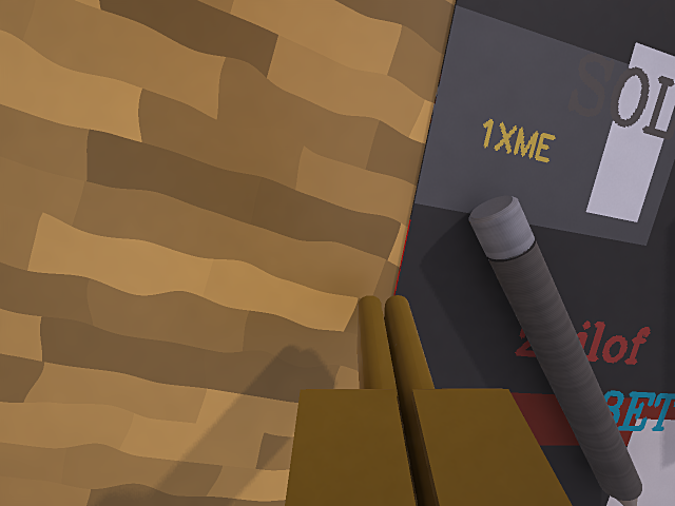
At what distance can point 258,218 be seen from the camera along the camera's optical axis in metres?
0.09

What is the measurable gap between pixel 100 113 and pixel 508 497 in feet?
0.34

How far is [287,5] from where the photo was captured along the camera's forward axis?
82 millimetres

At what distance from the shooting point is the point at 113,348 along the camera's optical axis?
0.09 metres

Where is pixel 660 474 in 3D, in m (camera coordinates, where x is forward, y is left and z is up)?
(0.145, -0.138, -0.095)

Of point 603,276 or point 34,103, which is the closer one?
point 34,103

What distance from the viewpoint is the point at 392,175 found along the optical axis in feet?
0.31

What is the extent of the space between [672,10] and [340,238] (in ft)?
0.40

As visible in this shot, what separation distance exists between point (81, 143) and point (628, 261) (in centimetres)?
16.8

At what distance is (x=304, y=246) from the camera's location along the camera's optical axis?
0.310 ft

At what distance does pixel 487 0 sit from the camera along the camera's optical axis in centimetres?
9.1

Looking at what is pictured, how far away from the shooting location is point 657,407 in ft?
0.45

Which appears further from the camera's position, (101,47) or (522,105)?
(522,105)

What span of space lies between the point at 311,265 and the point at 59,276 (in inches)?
2.46

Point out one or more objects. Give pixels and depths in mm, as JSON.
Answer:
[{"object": "marker", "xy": [555, 343], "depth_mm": 102}]

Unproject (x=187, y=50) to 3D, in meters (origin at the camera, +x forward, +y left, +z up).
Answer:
(0.080, 0.035, 0.048)

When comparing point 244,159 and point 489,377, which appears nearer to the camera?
point 244,159

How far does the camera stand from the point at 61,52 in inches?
2.95
